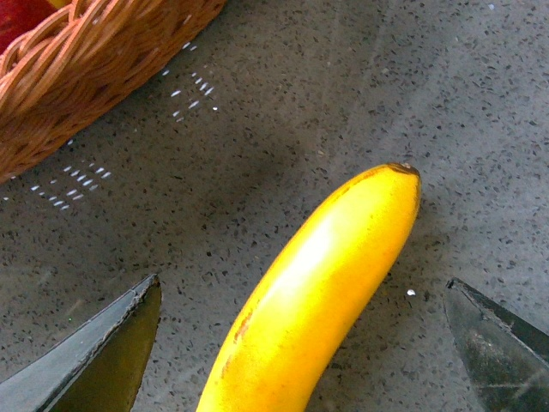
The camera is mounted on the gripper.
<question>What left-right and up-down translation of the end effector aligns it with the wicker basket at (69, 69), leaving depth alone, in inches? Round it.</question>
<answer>left 3 inches and up 2 inches</answer>
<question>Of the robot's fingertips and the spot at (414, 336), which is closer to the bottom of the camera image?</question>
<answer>the spot at (414, 336)</answer>
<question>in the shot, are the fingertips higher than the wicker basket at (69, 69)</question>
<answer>no</answer>
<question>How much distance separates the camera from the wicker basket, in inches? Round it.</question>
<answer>5 inches</answer>
